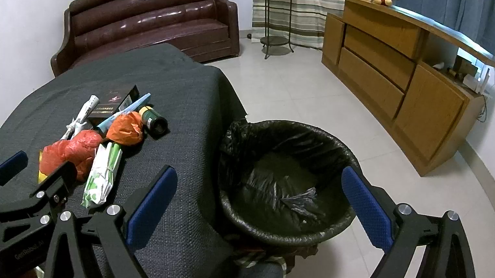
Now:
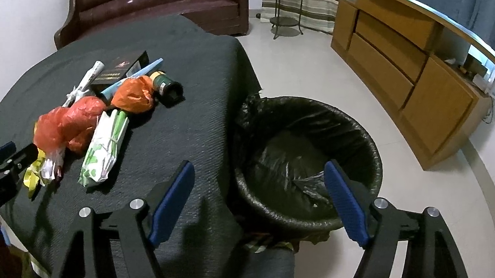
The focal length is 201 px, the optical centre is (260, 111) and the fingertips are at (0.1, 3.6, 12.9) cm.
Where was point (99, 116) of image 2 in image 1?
[96, 148]
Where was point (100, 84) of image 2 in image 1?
[96, 118]
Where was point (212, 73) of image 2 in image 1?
[195, 105]
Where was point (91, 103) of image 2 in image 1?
[89, 136]
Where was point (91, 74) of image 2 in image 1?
[87, 108]
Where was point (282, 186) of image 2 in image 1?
[270, 205]
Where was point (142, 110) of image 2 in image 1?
[133, 143]
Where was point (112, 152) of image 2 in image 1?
[109, 179]
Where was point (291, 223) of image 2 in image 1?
[272, 239]
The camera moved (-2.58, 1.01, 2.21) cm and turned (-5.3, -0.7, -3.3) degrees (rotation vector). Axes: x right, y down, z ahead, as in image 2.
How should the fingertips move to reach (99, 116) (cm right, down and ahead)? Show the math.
In image 1: (96, 148)
Lens distortion: too large to triangulate
Depth by eye: about 14.7 cm
Right of the camera: about -15.5 cm
Down from the camera: about 0.4 cm
From the fingertips = (right, down, depth) - fingertips = (-15.5, 0.4, 14.7) - (0.1, 3.6, 12.9) = (-15.6, -3.2, 1.8) cm
Is that point where the fingertips would close? no
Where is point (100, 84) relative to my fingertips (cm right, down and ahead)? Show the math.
In image 1: (96, 118)
Lens distortion: too large to triangulate
Depth by eye: about 19.2 cm
Right of the camera: about -20.3 cm
Down from the camera: about -3.5 cm
From the fingertips = (right, down, depth) - fingertips = (-20.3, -3.5, 19.2) - (0.1, 3.6, 12.9) = (-20.4, -7.1, 6.3) cm
Is that point where the fingertips would close? no
